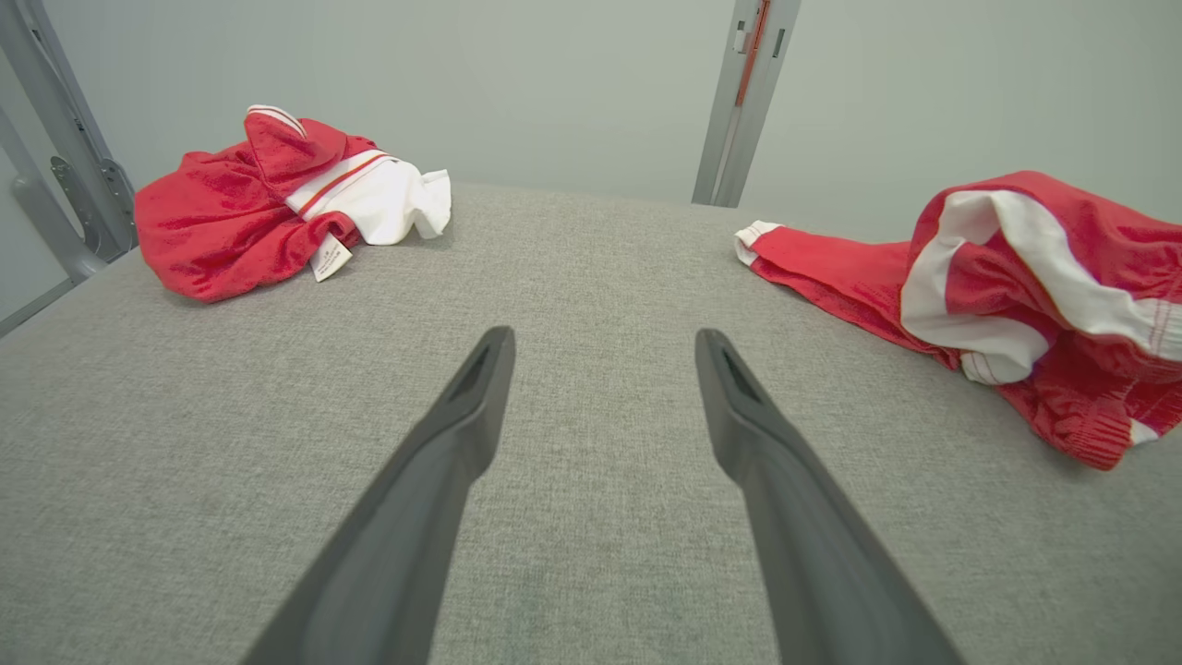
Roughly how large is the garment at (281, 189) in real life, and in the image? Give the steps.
Physical size ≈ 17.3 cm
Edges: (139, 232), (392, 157)
Apparent size = sqrt((392 - 139)^2 + (232 - 157)^2) = 264 px
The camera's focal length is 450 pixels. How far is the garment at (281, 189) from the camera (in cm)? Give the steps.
Distance = focal length * physical size / apparent size = 450 * 17.3 / 264 = 29.5 cm
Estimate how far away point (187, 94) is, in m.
0.66
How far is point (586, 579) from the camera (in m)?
0.16
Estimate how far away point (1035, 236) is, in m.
0.19
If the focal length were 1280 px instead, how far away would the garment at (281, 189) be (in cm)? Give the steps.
Distance = focal length * physical size / apparent size = 1280 * 17.3 / 264 = 83.9 cm
